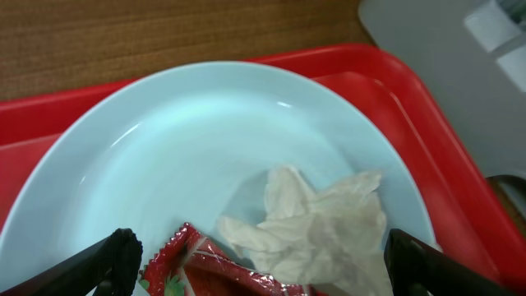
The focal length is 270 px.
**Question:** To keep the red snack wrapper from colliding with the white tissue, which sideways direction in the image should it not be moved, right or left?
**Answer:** right

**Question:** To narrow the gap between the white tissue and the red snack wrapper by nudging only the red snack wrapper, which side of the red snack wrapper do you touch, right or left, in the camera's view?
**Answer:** left

